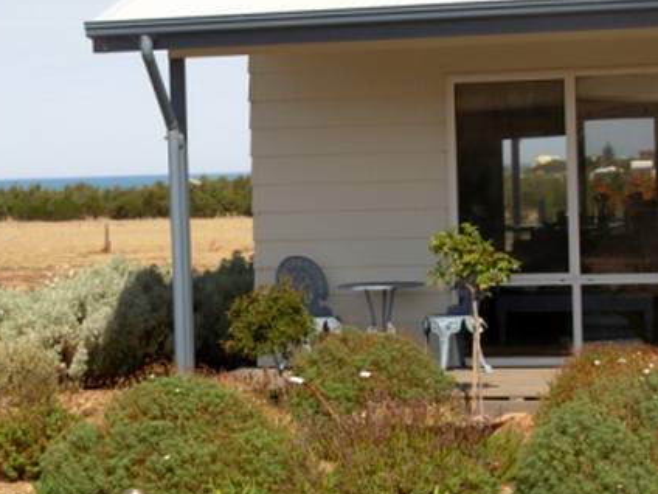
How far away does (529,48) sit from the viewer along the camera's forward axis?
41.2ft

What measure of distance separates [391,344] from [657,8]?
2675 millimetres

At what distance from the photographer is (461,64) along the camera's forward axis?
12.7 meters

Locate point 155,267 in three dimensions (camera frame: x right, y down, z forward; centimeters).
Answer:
(-154, 19, 1475)

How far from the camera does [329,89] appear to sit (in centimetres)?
1288

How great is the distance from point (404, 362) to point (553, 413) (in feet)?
6.49

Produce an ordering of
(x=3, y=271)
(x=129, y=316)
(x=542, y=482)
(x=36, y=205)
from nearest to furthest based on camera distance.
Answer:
1. (x=542, y=482)
2. (x=129, y=316)
3. (x=3, y=271)
4. (x=36, y=205)

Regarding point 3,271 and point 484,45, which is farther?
point 3,271

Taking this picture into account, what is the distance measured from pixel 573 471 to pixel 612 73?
5562 millimetres

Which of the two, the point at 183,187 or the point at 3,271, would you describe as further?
the point at 3,271

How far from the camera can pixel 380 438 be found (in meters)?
8.27

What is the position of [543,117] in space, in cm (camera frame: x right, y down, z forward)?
(162, -98, 1259)

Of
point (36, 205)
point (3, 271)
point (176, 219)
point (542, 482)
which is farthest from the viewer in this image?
point (36, 205)

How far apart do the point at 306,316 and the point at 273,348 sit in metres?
0.32

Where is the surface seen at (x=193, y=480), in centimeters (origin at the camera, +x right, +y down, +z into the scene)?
(-66, 113, 798)

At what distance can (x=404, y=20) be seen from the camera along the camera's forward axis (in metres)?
10.7

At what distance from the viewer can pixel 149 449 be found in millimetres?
8171

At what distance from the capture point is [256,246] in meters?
12.9

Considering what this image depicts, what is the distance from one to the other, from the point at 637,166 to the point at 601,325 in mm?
1209

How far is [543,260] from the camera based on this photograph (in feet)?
41.3

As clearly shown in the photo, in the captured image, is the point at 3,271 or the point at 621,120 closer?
the point at 621,120

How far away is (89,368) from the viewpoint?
13.9m

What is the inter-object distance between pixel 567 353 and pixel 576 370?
269 cm
